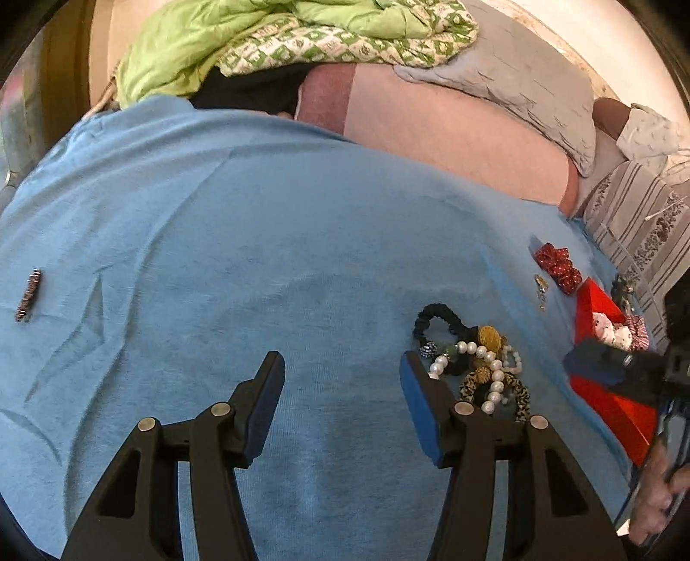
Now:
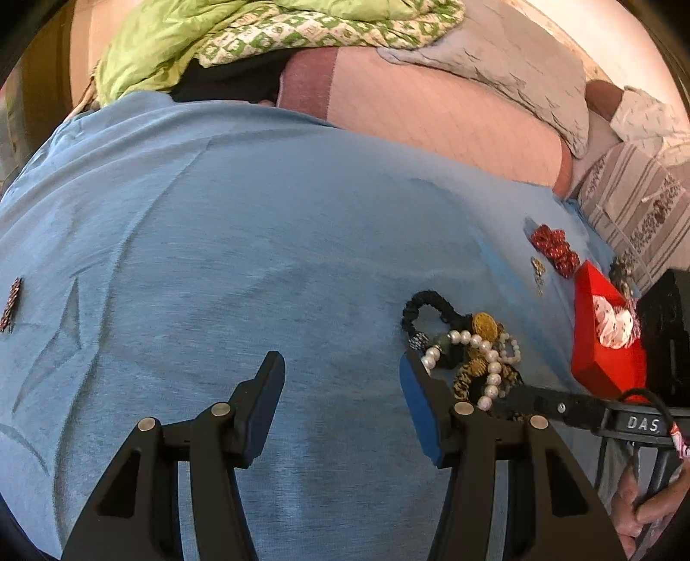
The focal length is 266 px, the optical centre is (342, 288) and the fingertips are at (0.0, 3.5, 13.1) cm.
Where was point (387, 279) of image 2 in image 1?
[400, 291]
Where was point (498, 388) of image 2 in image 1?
[501, 394]
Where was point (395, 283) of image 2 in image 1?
[408, 295]
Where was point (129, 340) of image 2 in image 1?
[156, 337]
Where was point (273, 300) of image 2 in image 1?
[295, 307]
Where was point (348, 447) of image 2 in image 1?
[363, 443]
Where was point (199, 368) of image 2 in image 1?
[226, 367]
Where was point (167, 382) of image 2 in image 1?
[194, 379]
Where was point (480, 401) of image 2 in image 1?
[484, 406]
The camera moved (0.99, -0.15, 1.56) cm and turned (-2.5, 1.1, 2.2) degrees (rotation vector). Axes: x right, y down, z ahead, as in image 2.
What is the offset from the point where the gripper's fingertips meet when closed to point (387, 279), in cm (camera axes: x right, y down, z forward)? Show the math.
Match in image 1: (400, 291)
Lens distortion: small
Without the rotation = (400, 291) rotated by (2.5, -1.1, -2.2) degrees = (395, 277)
Parallax in x = 395 − 387 = 8 px, too small to triangulate
Estimated depth ≈ 21.1 cm
Right of the camera = (x − centre x) × depth / focal length = (387 − 342) × 21.1 / 266 = 3.6 cm
Down from the camera = (y − centre y) × depth / focal length = (279 − 288) × 21.1 / 266 = -0.7 cm
Offset = (right, down, depth) − fingertips = (3.6, -0.7, 21.1) − (0.0, 3.5, 13.1) = (3.6, -4.2, 8.0) cm
Between the fingers? no
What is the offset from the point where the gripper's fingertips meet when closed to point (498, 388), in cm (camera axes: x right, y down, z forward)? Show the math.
Match in image 1: (501, 394)
Lens distortion: too large to triangulate
Estimated depth ≈ 14.6 cm
Right of the camera ≈ 10.4 cm
Down from the camera ≈ 6.7 cm
Offset = (right, down, depth) − fingertips = (10.4, 6.7, 14.6) − (0.0, 3.5, 13.1) = (10.4, 3.2, 1.5) cm
Between the fingers? no
